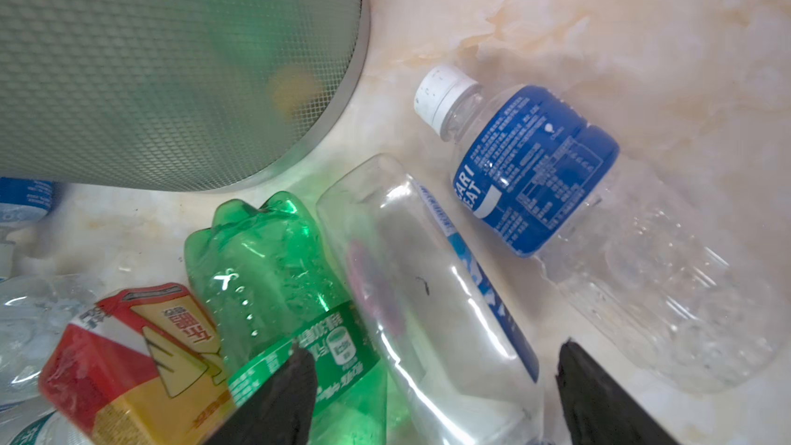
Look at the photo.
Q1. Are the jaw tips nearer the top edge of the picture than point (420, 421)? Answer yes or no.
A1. yes

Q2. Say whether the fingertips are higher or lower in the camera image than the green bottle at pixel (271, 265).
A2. lower

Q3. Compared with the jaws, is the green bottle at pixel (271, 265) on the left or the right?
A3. left

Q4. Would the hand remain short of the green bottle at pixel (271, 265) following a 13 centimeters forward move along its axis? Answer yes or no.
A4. no

